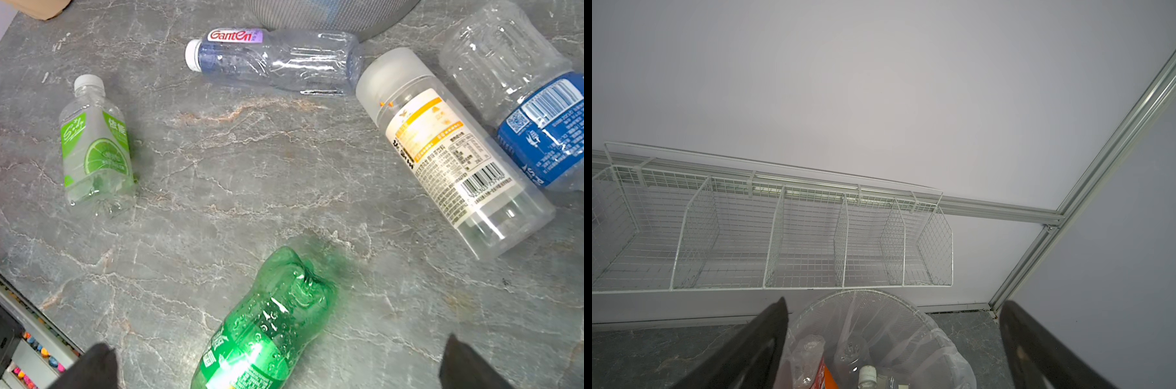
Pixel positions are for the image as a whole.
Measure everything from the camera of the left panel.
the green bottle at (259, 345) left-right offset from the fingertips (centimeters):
1 to the left
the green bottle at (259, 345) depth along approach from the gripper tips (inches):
5
